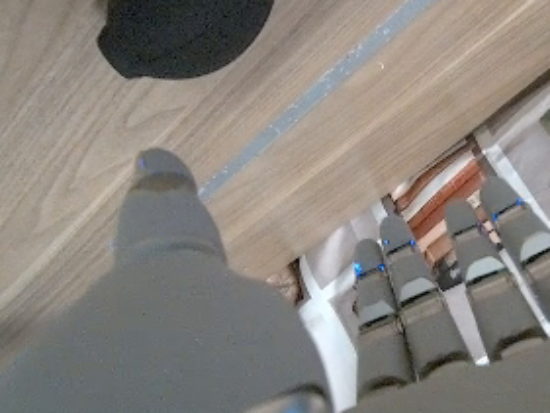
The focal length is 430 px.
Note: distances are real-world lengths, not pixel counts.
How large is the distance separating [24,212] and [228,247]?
218 mm

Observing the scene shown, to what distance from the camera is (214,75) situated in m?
0.308

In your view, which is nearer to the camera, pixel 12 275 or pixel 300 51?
pixel 300 51

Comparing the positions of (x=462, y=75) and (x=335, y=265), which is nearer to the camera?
(x=462, y=75)

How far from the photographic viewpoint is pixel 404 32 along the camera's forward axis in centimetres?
32.8

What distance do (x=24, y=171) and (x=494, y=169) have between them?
43.0 centimetres

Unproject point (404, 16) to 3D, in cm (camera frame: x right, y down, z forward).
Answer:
(9.4, -12.5, 31.3)

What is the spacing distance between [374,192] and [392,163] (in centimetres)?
6.3

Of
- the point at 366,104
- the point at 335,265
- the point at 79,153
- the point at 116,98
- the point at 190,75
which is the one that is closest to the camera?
the point at 190,75

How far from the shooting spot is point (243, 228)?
1.703ft

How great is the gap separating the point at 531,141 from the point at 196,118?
354 millimetres

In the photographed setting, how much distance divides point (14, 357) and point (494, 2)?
620 mm

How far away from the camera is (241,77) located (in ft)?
1.039

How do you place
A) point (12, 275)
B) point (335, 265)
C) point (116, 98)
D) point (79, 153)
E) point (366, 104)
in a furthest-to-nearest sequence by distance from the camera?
point (335, 265) > point (12, 275) > point (366, 104) > point (79, 153) > point (116, 98)

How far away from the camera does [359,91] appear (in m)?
0.371

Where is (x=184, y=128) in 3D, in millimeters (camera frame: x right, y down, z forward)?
(-58, -49, 342)

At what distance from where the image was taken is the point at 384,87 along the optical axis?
378mm

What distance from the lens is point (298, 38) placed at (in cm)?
30.0

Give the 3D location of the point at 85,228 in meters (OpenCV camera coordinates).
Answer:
(-0.147, 0.019, 0.409)

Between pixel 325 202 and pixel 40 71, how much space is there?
0.326 m

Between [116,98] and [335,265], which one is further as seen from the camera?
[335,265]

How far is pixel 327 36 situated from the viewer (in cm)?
30.7

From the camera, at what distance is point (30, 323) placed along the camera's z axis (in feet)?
1.734
